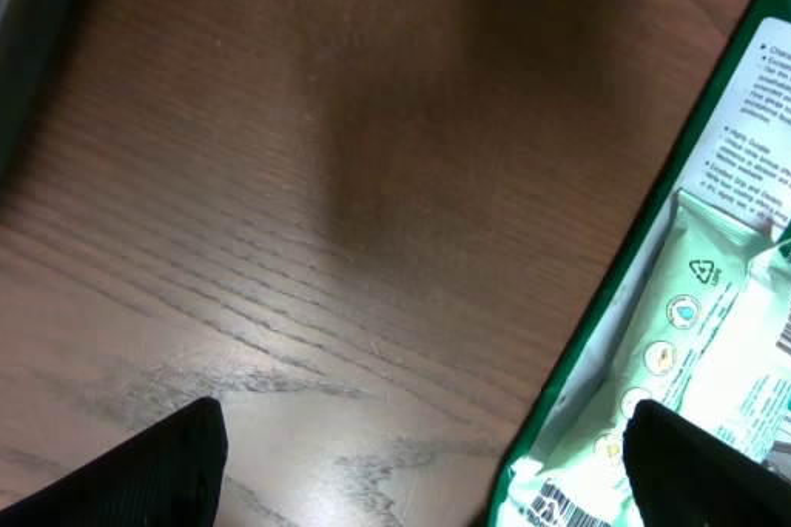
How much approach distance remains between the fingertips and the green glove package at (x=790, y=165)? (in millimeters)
Roughly 121 millimeters ahead of the tips.
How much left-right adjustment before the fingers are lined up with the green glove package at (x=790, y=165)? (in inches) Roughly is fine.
From here, 6 inches right.
